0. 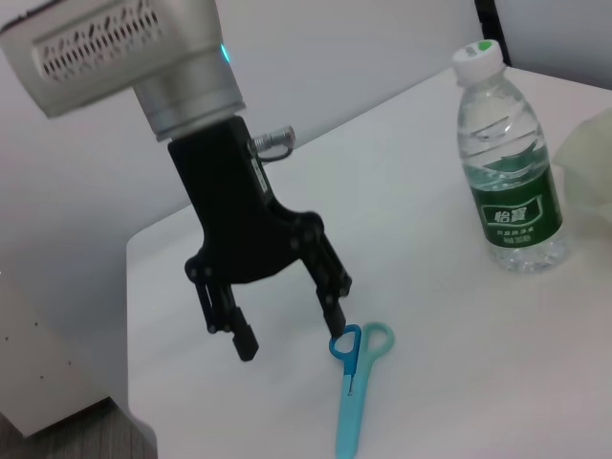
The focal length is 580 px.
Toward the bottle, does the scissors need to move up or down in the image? Up
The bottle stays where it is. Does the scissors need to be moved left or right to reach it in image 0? Right
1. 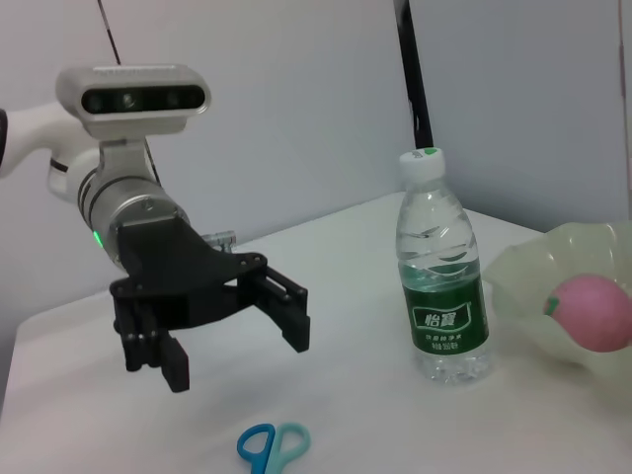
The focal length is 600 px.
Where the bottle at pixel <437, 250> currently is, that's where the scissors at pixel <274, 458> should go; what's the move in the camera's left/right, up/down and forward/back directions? 11.5 cm right, 14.4 cm up and 0.7 cm forward
